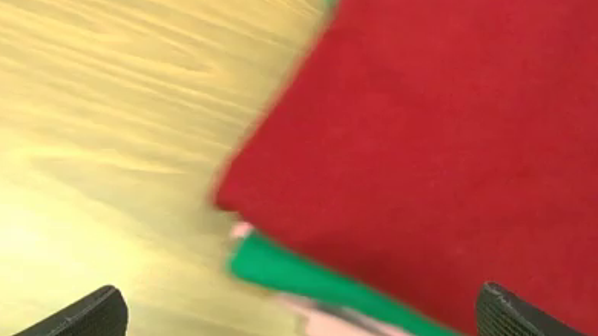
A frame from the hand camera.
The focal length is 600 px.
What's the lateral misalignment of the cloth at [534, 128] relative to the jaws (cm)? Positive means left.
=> -10.6
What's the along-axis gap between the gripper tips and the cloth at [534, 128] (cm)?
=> 13.1
